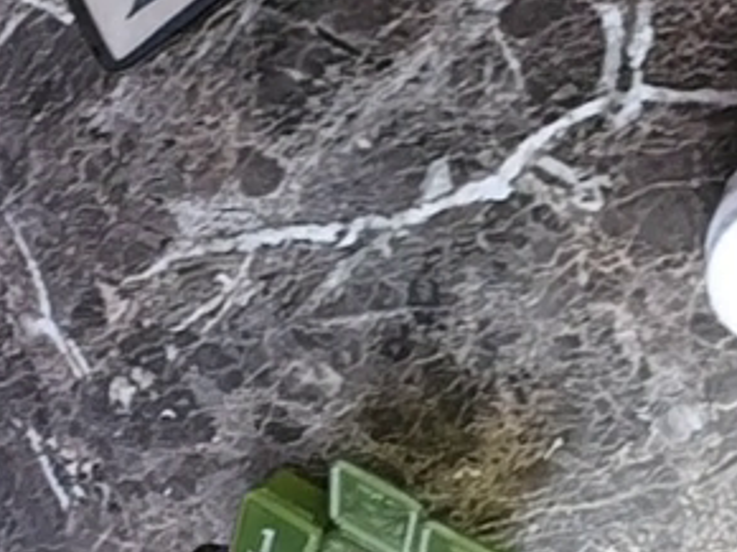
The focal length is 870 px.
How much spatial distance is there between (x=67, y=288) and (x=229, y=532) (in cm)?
10.8

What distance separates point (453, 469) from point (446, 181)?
9.0cm

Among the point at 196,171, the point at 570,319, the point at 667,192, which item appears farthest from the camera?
the point at 196,171

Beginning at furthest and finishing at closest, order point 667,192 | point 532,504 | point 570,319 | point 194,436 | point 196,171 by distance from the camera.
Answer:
point 194,436 → point 196,171 → point 532,504 → point 570,319 → point 667,192

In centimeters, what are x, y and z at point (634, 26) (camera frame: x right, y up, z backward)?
(6.6, 6.2, -20.5)

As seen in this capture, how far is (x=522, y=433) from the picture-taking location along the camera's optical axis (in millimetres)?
251

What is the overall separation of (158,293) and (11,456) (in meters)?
0.136

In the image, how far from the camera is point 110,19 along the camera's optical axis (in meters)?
0.257

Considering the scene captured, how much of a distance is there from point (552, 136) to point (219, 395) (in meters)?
0.148

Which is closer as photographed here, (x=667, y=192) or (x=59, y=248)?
(x=667, y=192)

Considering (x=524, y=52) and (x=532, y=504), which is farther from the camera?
(x=532, y=504)

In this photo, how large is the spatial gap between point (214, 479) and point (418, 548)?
98mm

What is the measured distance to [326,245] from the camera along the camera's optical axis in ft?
0.861

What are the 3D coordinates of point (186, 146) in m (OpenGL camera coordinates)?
(-0.059, 0.041, -0.276)

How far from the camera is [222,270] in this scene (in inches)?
11.14

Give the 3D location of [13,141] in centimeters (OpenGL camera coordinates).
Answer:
(-13.7, 4.7, -31.4)

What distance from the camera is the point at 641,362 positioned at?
22.9cm

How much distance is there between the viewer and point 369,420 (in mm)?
274

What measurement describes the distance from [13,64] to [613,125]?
220 mm

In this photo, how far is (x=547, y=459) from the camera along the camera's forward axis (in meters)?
0.250

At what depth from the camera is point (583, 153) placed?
0.723 ft

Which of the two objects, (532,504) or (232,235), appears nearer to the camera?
(532,504)

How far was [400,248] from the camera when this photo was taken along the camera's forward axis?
9.92 inches
